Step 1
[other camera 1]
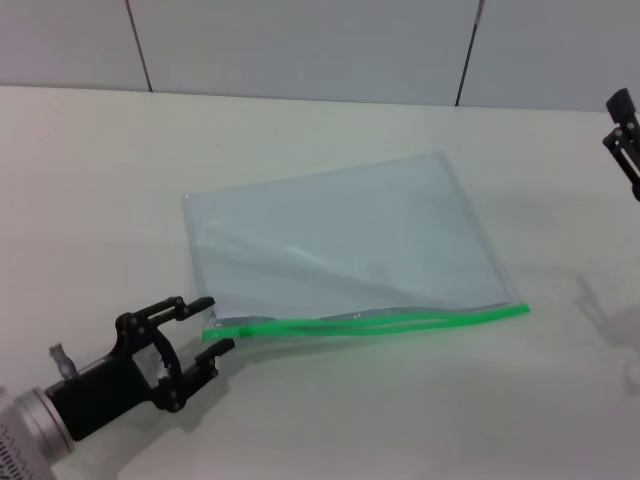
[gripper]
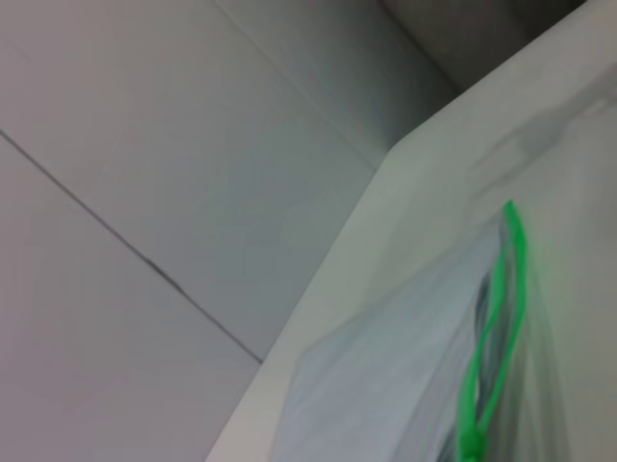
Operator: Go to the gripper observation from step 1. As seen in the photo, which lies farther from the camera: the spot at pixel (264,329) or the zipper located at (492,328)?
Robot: the spot at pixel (264,329)
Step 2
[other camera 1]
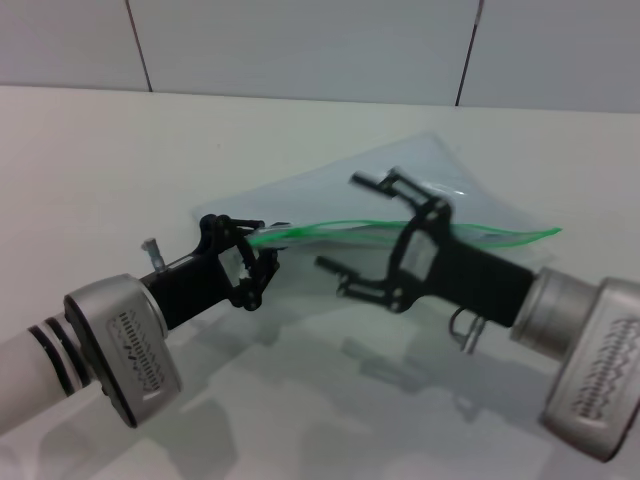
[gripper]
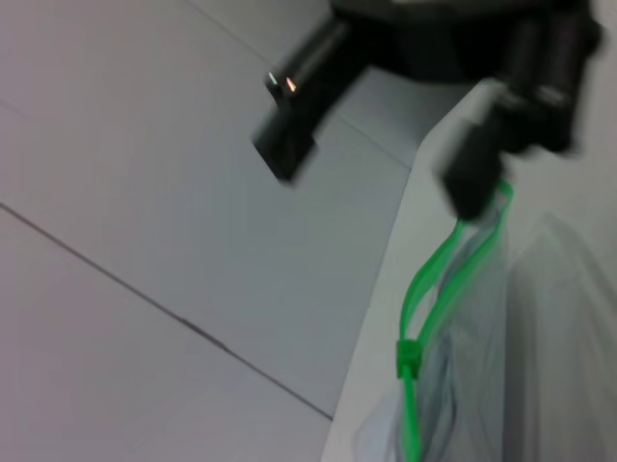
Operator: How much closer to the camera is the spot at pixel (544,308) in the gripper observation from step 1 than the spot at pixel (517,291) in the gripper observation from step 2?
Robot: 7.5 centimeters
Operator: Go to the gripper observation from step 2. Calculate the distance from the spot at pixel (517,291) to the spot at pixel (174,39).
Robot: 50.1 centimeters
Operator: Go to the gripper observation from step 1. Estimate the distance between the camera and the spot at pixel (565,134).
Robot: 47.9 centimeters
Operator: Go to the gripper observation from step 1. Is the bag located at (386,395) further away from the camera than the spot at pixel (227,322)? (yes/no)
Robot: no
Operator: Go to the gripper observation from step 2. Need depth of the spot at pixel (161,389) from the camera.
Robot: 48.4 centimeters
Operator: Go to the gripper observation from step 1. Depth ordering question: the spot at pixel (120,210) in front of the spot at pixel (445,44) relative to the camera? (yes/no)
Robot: yes
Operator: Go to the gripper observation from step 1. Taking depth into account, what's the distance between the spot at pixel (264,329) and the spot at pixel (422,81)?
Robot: 64.3 centimeters
